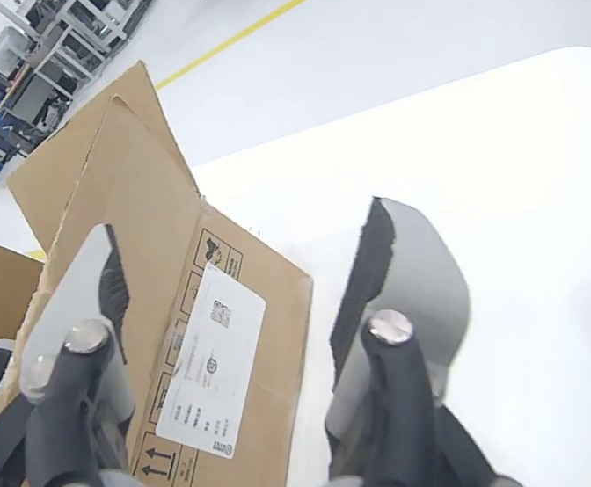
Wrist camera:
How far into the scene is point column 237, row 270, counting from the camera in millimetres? 341 mm
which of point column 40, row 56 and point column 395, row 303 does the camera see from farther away Point column 40, row 56
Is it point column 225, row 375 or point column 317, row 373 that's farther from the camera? Point column 317, row 373
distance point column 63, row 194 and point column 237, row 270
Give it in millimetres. 241 mm
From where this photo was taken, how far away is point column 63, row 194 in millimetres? 438 mm
